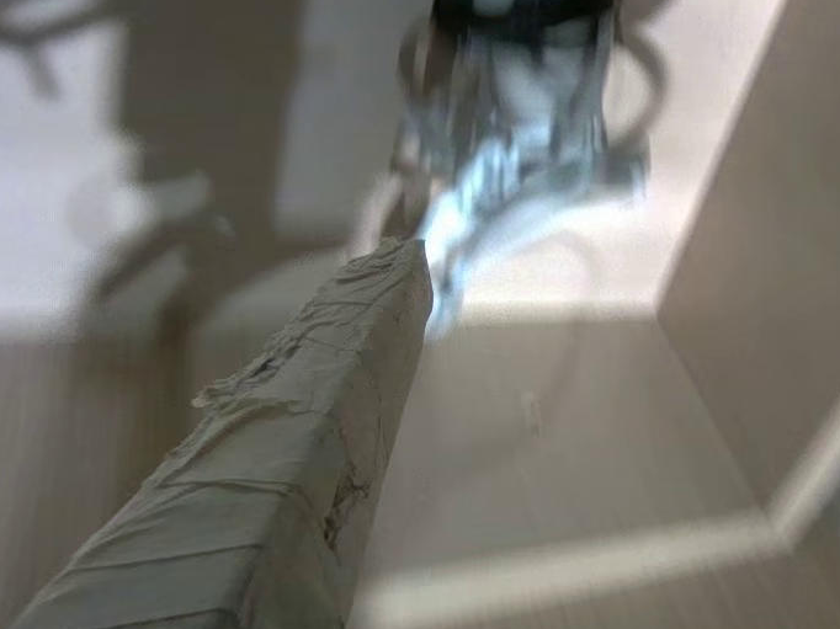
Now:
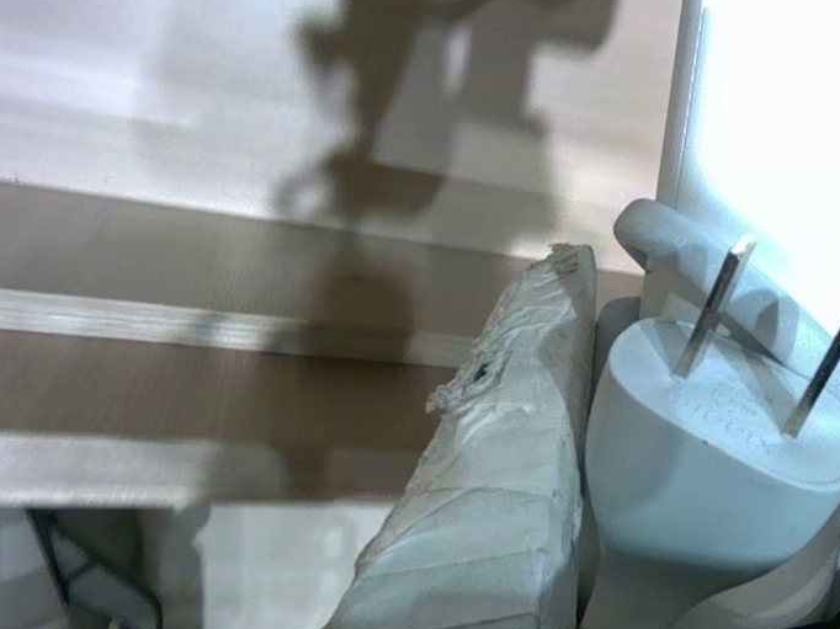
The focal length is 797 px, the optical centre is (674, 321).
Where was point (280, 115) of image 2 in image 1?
out of view
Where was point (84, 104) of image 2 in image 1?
out of view
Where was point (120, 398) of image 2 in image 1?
out of view
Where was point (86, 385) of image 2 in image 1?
out of view
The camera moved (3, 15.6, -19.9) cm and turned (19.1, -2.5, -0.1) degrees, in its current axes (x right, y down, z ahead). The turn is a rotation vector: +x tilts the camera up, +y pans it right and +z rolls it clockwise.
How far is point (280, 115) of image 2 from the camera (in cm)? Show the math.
Match in image 1: out of view, so can't triangulate
Depth ≈ 41.3 cm
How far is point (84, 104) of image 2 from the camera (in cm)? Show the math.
Match in image 1: out of view, so can't triangulate
Depth ≈ 38.0 cm
